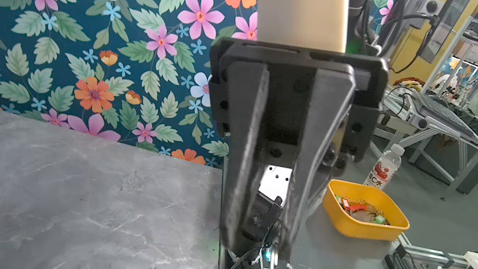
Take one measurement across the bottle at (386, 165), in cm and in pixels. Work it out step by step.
Actual size ≈ 15.2 cm
Endpoints: (373, 186), (399, 146)
Size in the image = √((399 − 373)² + (186 − 146)²) = 48 px
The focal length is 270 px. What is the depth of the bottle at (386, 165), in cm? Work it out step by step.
Distance = focal length × actual size / size in the image = 270 × 15.2 / 48 = 85.5 cm
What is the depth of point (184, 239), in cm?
52.3
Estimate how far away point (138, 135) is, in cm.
74.7
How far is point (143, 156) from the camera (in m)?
0.665
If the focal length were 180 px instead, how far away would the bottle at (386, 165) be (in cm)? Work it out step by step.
Distance = focal length × actual size / size in the image = 180 × 15.2 / 48 = 57.0 cm
